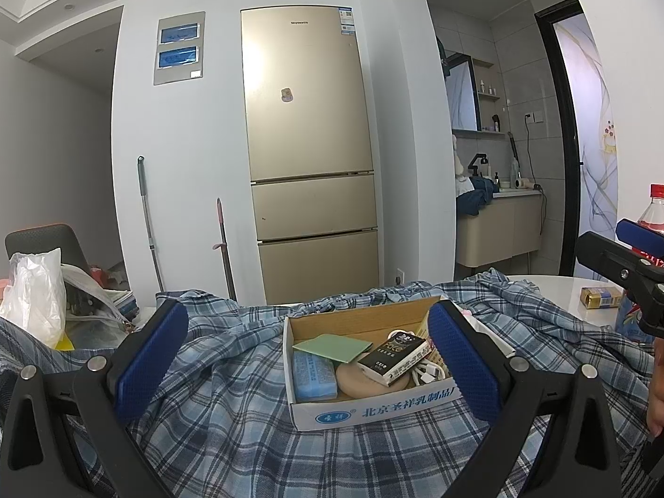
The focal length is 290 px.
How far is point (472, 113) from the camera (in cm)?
180.5
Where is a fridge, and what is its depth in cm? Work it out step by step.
Pixel: (307, 124)
Edge pixels: (249, 158), (370, 146)
Size in the image = √((370 − 249)² + (158 − 146)²) = 122 px
Actual size ≈ 51.3 cm
Depth = focal length × actual size ÷ size in the image = 290 × 51.3 ÷ 122 = 121.9 cm
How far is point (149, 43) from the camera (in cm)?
142.3
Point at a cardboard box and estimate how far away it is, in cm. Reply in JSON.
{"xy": [370, 323], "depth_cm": 39.4}
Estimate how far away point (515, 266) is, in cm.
188.0
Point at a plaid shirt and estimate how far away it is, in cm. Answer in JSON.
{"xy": [216, 431], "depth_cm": 19.8}
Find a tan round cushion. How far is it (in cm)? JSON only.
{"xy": [351, 381], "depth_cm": 26.6}
